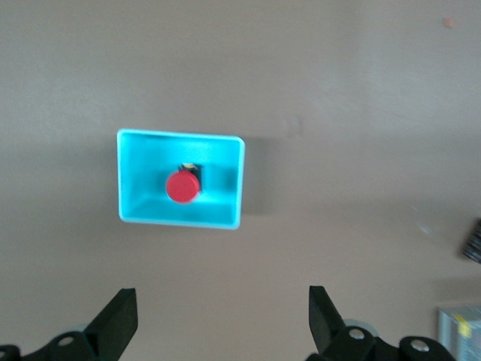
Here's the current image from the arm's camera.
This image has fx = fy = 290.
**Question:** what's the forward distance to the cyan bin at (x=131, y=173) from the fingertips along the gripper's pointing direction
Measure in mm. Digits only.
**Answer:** 203

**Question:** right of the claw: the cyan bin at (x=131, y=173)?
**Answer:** No

